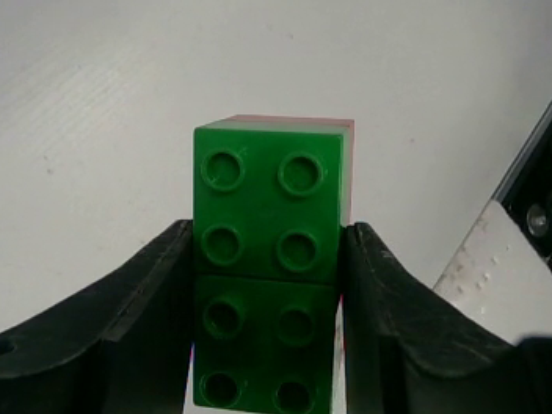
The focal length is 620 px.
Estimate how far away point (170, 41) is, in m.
0.396
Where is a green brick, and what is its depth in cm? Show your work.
Location: (264, 330)
Edge pixels: (195, 344), (333, 351)
Span in pixels = sqrt((333 - 195)**2 + (351 - 344)**2) = 138 px
Real span ~ 2.9 cm
Distance from the camera = focal length * real span / span in pixels = 620 * 2.9 / 138 = 13.0 cm
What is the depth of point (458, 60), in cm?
53.1
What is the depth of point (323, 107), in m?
0.450
